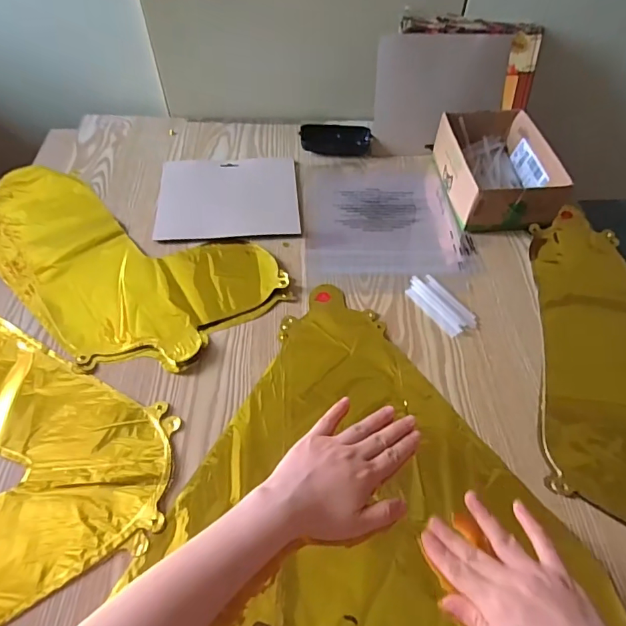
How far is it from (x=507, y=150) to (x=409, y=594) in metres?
0.631

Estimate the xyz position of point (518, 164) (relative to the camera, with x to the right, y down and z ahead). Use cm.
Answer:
(31.0, -22.4, 68.9)

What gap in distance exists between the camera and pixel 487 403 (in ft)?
1.537

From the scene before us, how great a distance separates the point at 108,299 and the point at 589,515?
548 mm

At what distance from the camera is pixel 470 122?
693mm

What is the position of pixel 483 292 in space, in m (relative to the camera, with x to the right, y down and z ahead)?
(0.209, -0.025, 0.560)

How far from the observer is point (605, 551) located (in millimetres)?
389

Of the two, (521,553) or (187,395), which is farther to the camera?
(187,395)

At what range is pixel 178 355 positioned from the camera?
1.621ft

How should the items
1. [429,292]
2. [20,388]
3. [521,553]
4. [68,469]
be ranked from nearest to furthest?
1. [521,553]
2. [68,469]
3. [20,388]
4. [429,292]

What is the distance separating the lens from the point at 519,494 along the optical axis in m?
0.409

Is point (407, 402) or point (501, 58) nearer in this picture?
point (407, 402)

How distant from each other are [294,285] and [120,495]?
28.9 cm

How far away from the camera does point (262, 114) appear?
803mm

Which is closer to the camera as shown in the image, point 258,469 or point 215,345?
point 258,469

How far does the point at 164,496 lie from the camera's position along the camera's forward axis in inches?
16.01

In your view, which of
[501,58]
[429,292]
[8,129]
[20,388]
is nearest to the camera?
[20,388]

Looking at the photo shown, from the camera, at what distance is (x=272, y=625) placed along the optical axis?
1.147 ft

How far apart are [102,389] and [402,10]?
0.665 metres

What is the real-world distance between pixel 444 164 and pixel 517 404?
0.382 m

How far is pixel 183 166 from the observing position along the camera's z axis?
71.4cm

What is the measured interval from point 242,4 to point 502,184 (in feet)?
1.527

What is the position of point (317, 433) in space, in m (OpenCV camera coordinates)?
(0.004, 0.112, 0.427)
